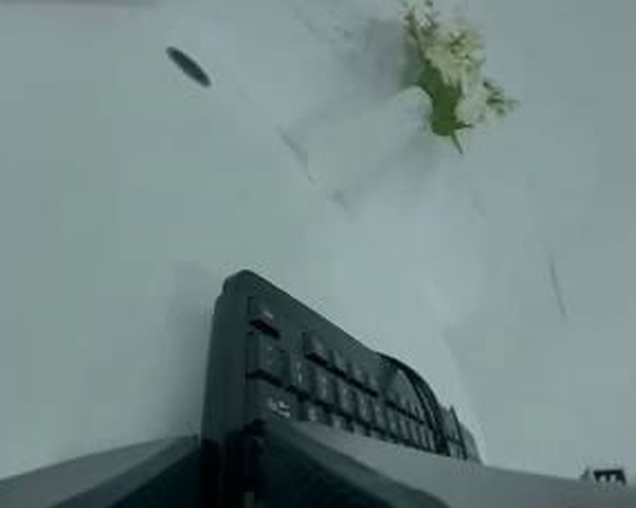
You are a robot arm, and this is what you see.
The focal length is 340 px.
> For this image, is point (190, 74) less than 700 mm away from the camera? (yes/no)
yes
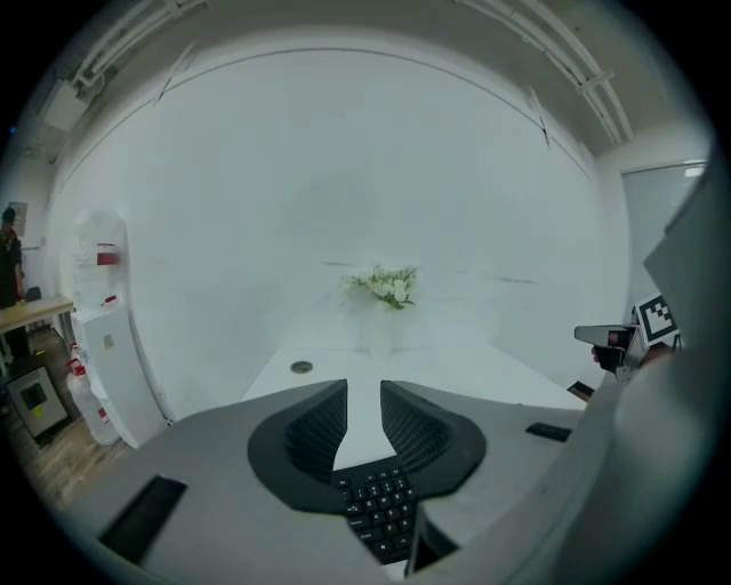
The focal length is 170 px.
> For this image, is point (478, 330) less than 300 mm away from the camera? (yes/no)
no
